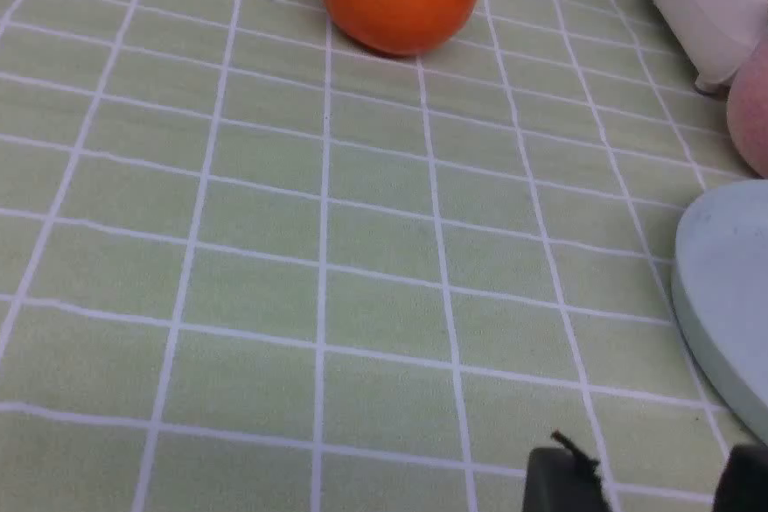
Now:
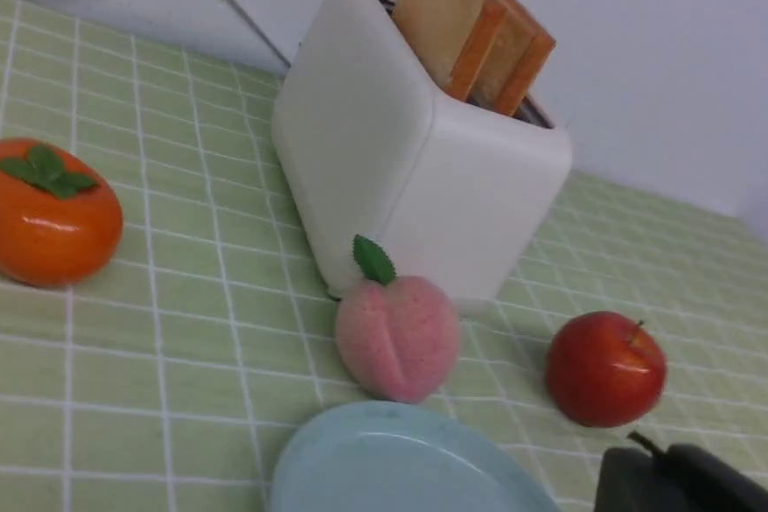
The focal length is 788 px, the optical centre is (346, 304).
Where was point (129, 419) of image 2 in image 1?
[493, 180]
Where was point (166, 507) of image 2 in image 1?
[545, 265]
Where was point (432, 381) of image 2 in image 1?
out of view
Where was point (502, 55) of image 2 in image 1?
out of view
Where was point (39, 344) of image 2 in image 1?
[394, 106]
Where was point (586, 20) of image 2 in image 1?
out of view
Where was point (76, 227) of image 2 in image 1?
out of view
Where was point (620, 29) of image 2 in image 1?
out of view
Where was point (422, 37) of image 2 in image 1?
out of view
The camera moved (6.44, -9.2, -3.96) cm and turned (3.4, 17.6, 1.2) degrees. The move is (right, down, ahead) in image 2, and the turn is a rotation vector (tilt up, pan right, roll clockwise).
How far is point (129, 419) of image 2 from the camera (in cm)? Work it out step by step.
Match in image 1: (493, 180)
Lens distortion: small
With the camera's turn undone = (493, 180) rotated by (-3.4, -17.6, -1.2) degrees = (246, 228)
Parallax in y = 228 - 419 = -191 px
Pixels from centre = 228 - 304 = -76 px
Depth = (focal length * move down - pixels from centre * move ahead) / parallax = (788 * (-9.2) - (-76) * (-3.96)) / (-191) = (-7249.6 - 300.96) / (-191) = -7550.56 / (-191) = 39.5 cm
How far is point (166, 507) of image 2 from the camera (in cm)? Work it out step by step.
Match in image 1: (545, 265)
Lens distortion: small
With the camera's turn undone = (545, 265) rotated by (-3.4, -17.6, -1.2) degrees = (298, 311)
Parallax in y = 311 - 507 = -196 px
Pixels from centre = 311 - 304 = 7 px
Depth = (focal length * move down - pixels from centre * move ahead) / parallax = (788 * (-9.2) - 7 * (-3.96)) / (-196) = (-7249.6 - (-27.72)) / (-196) = -7221.88 / (-196) = 36.8 cm
